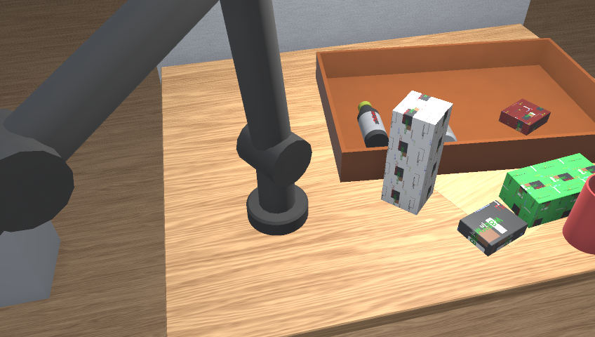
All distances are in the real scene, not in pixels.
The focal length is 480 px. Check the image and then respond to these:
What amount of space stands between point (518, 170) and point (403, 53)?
0.472 m

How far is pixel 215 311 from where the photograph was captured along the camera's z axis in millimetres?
734

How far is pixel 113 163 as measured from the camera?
6.812 ft

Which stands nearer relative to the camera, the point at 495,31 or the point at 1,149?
the point at 1,149

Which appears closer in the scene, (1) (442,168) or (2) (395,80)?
(1) (442,168)

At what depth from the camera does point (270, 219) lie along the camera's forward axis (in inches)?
32.61

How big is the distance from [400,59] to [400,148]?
48.9 cm

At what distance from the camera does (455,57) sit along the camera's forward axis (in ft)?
4.056

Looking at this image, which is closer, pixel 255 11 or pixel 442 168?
pixel 255 11

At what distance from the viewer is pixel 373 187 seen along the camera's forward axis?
934 millimetres

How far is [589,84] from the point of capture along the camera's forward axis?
3.562 ft

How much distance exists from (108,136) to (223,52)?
3.720ft

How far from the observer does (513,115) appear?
1054 mm

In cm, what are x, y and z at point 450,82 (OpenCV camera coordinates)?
(38.3, -21.6, 121.6)

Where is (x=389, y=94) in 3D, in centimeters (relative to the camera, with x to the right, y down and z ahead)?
(22.5, -18.0, 118.0)

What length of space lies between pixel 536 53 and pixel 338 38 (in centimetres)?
52.0

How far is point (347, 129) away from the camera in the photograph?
1.074 m
